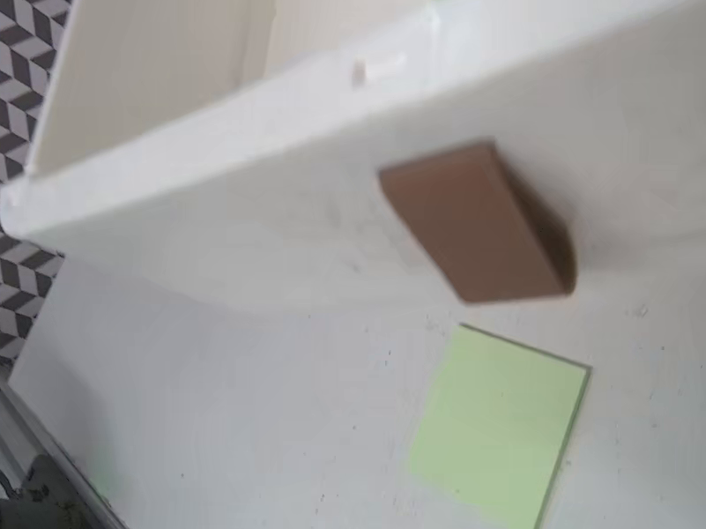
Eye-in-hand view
the light green sticky note @ (501, 392) width: 0.068 m
